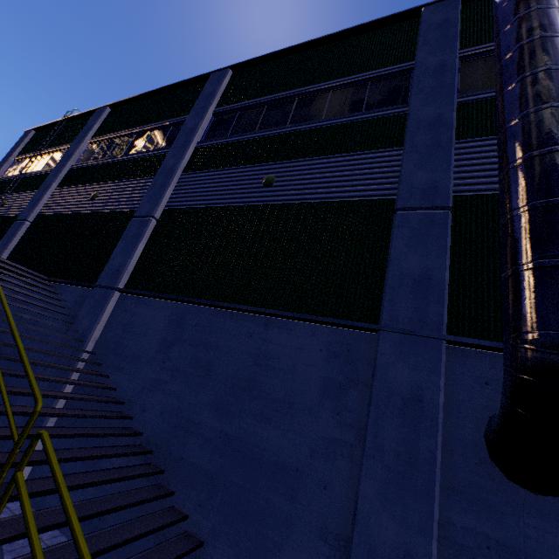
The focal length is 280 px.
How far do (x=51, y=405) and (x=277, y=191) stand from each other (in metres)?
7.69

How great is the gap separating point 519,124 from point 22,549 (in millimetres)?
10508

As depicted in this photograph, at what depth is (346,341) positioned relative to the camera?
16.5 feet

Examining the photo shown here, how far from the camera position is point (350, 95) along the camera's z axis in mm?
8273

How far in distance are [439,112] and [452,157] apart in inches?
57.0

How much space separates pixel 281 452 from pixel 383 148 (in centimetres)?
684

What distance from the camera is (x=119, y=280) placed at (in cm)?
794

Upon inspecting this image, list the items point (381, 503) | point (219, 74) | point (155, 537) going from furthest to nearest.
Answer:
point (219, 74), point (155, 537), point (381, 503)

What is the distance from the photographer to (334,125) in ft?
25.5

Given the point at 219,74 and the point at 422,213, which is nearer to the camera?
the point at 422,213

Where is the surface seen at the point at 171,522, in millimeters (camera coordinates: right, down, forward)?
(-1688, 3808, 4375)

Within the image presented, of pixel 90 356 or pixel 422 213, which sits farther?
pixel 90 356

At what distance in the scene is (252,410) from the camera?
511 cm

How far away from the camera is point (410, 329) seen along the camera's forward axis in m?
4.48

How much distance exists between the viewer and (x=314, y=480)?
169 inches

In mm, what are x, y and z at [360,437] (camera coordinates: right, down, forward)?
(1247, 2433, 4312)

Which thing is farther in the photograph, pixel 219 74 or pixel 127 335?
pixel 219 74

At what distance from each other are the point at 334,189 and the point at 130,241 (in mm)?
6235

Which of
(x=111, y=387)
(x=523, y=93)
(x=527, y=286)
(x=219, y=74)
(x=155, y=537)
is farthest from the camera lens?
(x=219, y=74)

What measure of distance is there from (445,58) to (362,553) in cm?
1016

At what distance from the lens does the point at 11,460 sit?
326 centimetres

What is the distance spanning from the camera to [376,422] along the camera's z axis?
4.14m

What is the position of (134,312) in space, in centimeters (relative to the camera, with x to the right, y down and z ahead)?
(-386, 87, 743)
